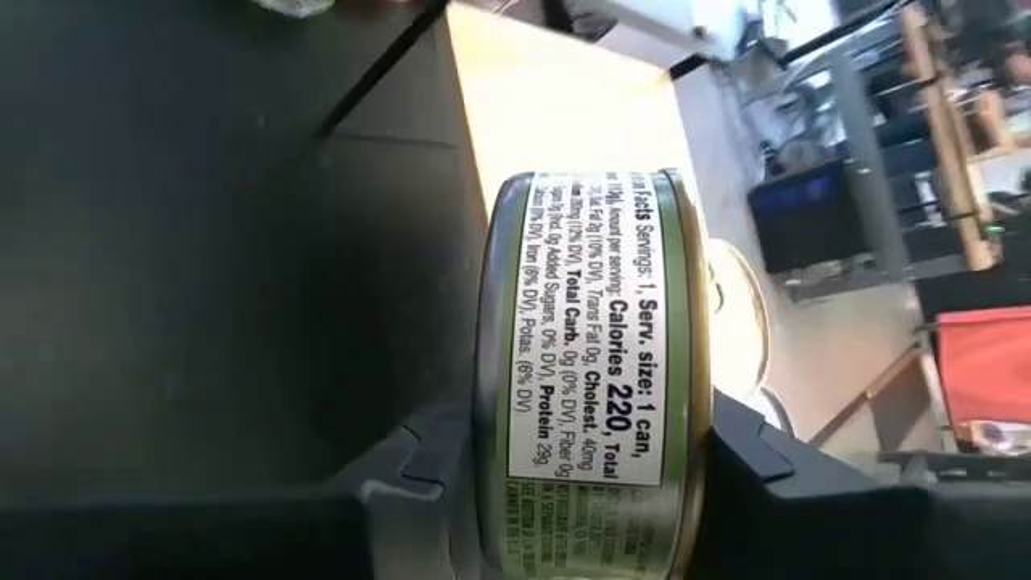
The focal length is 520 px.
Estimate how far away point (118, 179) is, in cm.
27.5
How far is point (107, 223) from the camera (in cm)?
26.8
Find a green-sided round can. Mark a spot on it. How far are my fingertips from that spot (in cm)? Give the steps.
Where the fingertips would meet: at (576, 379), depth ≈ 10.9 cm
Green-sided round can: at (592, 411), depth ≈ 7.3 cm
Ahead = object depth − fingertip depth = 7.3 − 10.9 = -3.6 cm
Right of the fingertips ≈ -0.1 cm
Down from the fingertips ≈ -0.2 cm
Total distance = √(ahead² + right² + down²) = √((-3.6)² + (-0.1)² + (-0.2)²) = 3.6 cm
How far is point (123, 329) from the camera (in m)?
0.264
